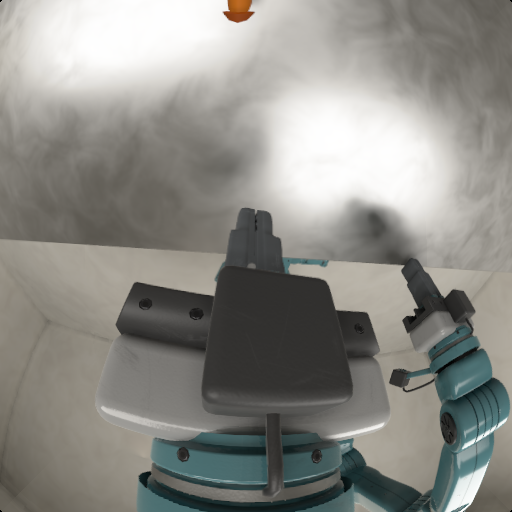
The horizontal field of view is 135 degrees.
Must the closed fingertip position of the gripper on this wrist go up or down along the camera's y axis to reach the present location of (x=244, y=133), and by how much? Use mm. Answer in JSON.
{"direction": "up", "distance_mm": 87}

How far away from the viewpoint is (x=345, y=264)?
1.438 meters

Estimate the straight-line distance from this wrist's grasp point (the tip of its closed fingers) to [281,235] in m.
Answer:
0.095

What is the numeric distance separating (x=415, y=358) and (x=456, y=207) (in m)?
3.636

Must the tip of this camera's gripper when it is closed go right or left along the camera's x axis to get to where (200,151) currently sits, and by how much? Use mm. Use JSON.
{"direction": "left", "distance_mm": 49}

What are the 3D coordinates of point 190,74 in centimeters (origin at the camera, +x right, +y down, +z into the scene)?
(-5.6, -15.4, 13.4)

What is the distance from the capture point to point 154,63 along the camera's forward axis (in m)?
0.122

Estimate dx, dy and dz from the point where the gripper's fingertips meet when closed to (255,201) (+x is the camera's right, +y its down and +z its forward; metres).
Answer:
(0.002, -0.034, 0.062)

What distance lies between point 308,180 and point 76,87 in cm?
27.0

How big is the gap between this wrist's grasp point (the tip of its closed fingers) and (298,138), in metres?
0.095

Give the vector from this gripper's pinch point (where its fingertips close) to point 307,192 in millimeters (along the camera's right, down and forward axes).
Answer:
(55, -42, 54)

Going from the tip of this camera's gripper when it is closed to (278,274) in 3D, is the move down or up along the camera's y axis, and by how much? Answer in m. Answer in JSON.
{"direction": "down", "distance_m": 0.027}

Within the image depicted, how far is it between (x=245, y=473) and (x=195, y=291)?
66.93 inches

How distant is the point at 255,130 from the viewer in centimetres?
17.1

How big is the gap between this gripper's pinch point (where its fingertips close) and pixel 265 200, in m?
0.071

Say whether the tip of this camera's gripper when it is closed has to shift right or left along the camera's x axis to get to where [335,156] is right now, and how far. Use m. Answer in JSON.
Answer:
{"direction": "right", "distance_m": 0.079}

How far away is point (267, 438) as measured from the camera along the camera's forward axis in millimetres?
34

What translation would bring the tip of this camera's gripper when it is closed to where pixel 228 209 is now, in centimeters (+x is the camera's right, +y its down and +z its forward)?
(-2.6, -2.7, 6.8)

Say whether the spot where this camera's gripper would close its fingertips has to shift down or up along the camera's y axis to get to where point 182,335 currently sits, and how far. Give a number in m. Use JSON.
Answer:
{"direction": "down", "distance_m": 0.046}

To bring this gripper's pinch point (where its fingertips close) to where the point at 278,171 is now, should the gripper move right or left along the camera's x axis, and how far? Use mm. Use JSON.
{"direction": "right", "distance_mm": 24}
